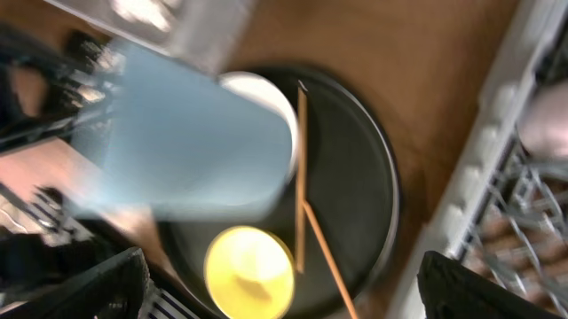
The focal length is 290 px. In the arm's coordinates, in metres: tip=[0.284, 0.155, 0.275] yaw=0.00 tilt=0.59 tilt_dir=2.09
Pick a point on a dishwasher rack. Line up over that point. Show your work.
Dishwasher rack: at (493, 167)
Going straight down, the gripper lands at: (354, 202)
Error right in the picture ≈ 0.128 m
Error up in the picture ≈ 0.039 m
Picture right, in the arm's axes = (cos(yaw), sin(yaw)) = (cos(0.00), sin(0.00)) = (1.000, 0.000)
Picture up, in the arm's axes = (-sin(yaw), cos(yaw)) = (0.000, 1.000)
Move = error right × picture right + error up × picture up = 0.128 × (1.000, 0.000) + 0.039 × (0.000, 1.000) = (0.128, 0.039) m
Goal = tip + move = (0.284, 0.155) + (0.128, 0.039) = (0.412, 0.194) m
Length of the move = √(0.128² + 0.039²) = 0.134 m
Already lined up (within 0.02 m)? 0.134 ≥ 0.02, so no
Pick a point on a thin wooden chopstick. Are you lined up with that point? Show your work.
Thin wooden chopstick: at (308, 209)
Going straight down, the gripper lands at: (354, 202)
Error right in the picture ≈ -0.059 m
Error up in the picture ≈ -0.010 m
Picture right, in the arm's axes = (cos(yaw), sin(yaw)) = (cos(0.00), sin(0.00)) = (1.000, 0.000)
Picture up, in the arm's axes = (-sin(yaw), cos(yaw)) = (0.000, 1.000)
Move = error right × picture right + error up × picture up = -0.059 × (1.000, 0.000) + (-0.010) × (0.000, 1.000) = (-0.059, -0.010) m
Goal = tip + move = (0.284, 0.155) + (-0.059, -0.010) = (0.225, 0.145) m
Length of the move = √((-0.059)² + (-0.010)²) = 0.060 m
Lined up (within 0.02 m)? 0.060 ≥ 0.02, so no
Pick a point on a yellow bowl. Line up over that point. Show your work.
Yellow bowl: at (249, 270)
Going straight down, the gripper lands at: (354, 202)
Error right in the picture ≈ -0.145 m
Error up in the picture ≈ -0.100 m
Picture right, in the arm's axes = (cos(yaw), sin(yaw)) = (cos(0.00), sin(0.00)) = (1.000, 0.000)
Picture up, in the arm's axes = (-sin(yaw), cos(yaw)) = (0.000, 1.000)
Move = error right × picture right + error up × picture up = -0.145 × (1.000, 0.000) + (-0.100) × (0.000, 1.000) = (-0.145, -0.100) m
Goal = tip + move = (0.284, 0.155) + (-0.145, -0.100) = (0.139, 0.055) m
Length of the move = √((-0.145)² + (-0.100)²) = 0.176 m
Already lined up (within 0.02 m)? 0.176 ≥ 0.02, so no
